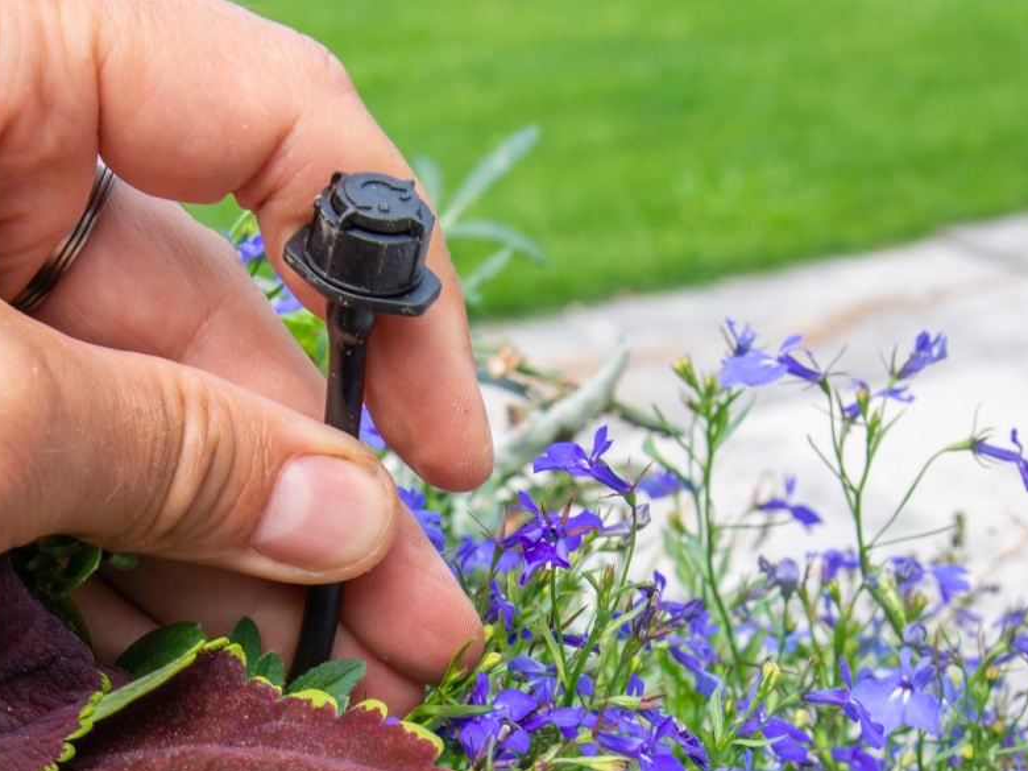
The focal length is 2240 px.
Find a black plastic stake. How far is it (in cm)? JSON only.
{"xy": [355, 290], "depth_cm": 28.5}
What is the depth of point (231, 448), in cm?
29.4
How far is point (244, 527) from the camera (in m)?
0.299
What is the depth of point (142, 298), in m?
0.344
